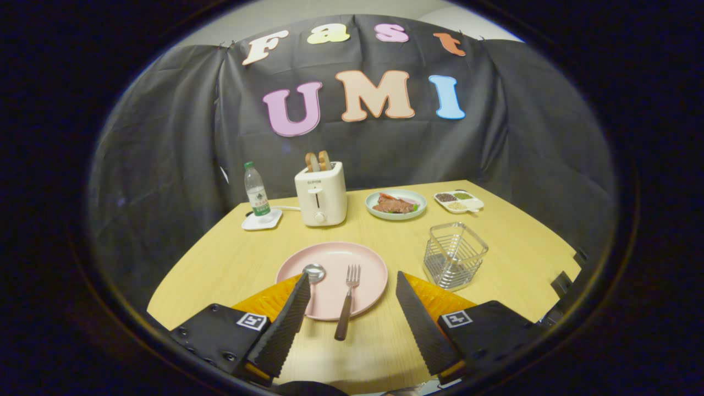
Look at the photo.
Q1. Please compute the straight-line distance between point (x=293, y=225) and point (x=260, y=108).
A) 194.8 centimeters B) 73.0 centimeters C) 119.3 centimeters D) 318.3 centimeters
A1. B

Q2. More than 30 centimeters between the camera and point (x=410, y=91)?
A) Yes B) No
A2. A

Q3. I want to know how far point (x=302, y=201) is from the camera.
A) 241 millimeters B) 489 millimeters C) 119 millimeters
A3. B

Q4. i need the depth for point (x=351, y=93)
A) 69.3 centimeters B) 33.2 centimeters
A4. A

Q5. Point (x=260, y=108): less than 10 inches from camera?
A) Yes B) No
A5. B

